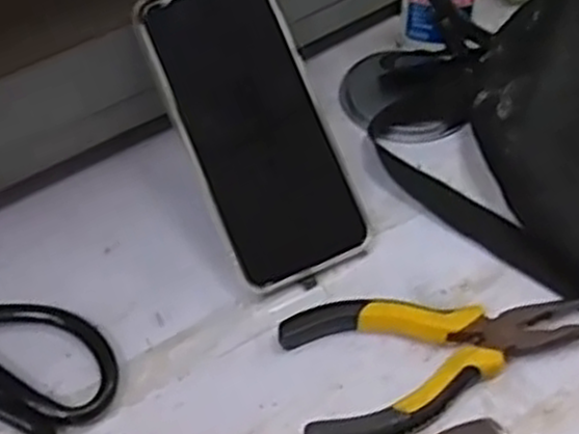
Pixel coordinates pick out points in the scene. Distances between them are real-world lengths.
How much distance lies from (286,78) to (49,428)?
0.696 feet

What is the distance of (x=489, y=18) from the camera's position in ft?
1.890

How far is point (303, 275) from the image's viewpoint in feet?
1.422

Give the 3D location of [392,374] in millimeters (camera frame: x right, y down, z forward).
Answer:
(48, 74, 393)

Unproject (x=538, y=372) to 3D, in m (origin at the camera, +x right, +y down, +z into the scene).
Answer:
(0.117, 0.073, 0.396)

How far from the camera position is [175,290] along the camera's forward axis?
427mm

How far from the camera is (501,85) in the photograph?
479mm

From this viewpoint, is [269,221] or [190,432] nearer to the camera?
[190,432]

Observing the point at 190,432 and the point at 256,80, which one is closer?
the point at 190,432

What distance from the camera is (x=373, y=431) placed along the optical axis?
0.365m

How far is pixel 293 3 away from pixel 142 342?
215mm

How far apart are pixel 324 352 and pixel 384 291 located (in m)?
0.047

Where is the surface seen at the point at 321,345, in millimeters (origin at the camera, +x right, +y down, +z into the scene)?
(16, 63, 408)

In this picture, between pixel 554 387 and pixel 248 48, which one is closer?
pixel 554 387

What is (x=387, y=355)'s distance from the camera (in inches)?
15.78

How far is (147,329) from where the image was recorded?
1.355ft

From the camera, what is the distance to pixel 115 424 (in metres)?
0.381

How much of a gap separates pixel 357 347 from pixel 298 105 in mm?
130

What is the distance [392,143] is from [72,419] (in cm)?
24.2

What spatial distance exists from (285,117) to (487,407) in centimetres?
17.5

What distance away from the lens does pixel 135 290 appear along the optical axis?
42.8cm
